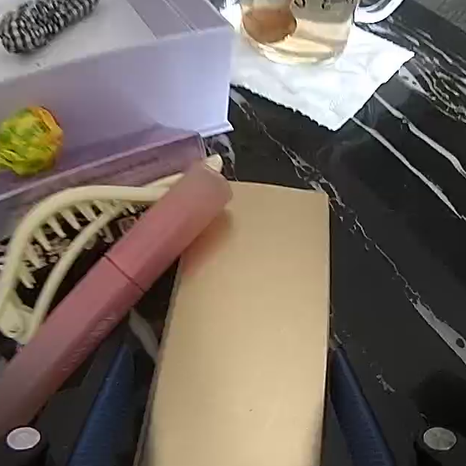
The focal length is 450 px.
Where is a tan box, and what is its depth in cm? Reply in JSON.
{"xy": [244, 339], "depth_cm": 12.3}
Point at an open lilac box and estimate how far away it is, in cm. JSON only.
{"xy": [52, 102], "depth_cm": 16.9}
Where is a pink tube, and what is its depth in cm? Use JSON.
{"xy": [111, 294], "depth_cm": 12.4}
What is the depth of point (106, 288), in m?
0.12
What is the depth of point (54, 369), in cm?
11.9
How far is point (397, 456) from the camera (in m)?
0.07
